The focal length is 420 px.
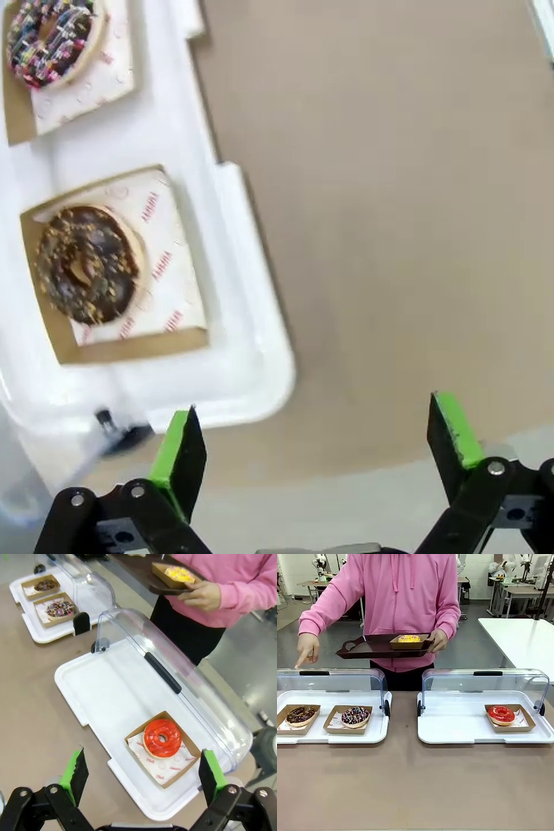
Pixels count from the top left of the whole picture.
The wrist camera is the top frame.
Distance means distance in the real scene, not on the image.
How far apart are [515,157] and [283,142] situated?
17.1cm

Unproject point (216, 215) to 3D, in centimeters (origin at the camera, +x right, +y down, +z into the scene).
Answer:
(-4.2, -4.3, 28.8)

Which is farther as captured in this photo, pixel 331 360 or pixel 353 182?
pixel 331 360

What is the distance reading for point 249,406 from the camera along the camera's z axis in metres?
0.30

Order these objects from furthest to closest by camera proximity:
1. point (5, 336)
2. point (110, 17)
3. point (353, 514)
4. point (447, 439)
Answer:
point (353, 514), point (5, 336), point (110, 17), point (447, 439)

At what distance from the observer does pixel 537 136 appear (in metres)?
0.26

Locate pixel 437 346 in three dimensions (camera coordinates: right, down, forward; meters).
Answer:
(0.120, 0.053, 0.296)

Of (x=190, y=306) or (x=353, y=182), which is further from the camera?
(x=190, y=306)

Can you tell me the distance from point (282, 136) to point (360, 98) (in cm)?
6.2

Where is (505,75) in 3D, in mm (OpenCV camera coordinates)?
(167, -150, 251)

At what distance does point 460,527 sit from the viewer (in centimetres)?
6.9

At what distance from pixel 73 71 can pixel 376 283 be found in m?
0.28

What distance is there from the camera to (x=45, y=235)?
11.47 inches

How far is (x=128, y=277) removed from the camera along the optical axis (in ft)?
0.95

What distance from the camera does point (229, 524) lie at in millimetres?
1240

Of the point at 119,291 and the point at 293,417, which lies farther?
the point at 293,417

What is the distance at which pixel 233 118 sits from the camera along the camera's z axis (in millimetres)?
287

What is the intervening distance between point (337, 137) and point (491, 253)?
0.14 metres

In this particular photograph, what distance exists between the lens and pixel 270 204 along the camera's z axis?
0.29m

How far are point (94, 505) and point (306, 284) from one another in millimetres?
231

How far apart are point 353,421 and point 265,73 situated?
0.901 feet

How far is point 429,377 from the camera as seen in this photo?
0.987ft

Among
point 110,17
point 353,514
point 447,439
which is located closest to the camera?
point 447,439
